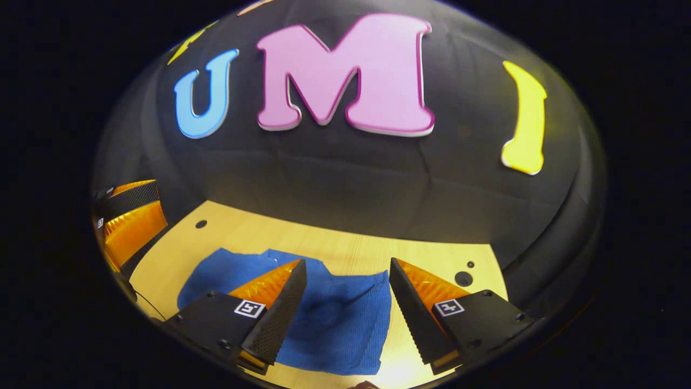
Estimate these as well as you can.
Which sits further from the lens, pixel (393, 228) or pixel (384, 69)?
A: pixel (384, 69)
B: pixel (393, 228)

B: pixel (393, 228)

Which sits further from the lens, pixel (262, 202) or pixel (446, 86)?
A: pixel (262, 202)
B: pixel (446, 86)

A: pixel (262, 202)

Which sits further from the lens, pixel (483, 127) or pixel (360, 206)?
A: pixel (360, 206)
B: pixel (483, 127)

A: pixel (360, 206)

I want to know how far the counter at (324, 243) is from the camera.
A: 0.772 m
B: 0.443 m
C: 1.345 m
D: 2.345 m

B: 0.443 m

Camera-to-pixel (303, 206) range?
A: 0.457 m
B: 0.303 m

A: 0.457 m

how far between pixel (446, 86) and the counter at (324, 243)
A: 0.486 m
B: 0.152 m
C: 0.272 m

A: 0.486 m

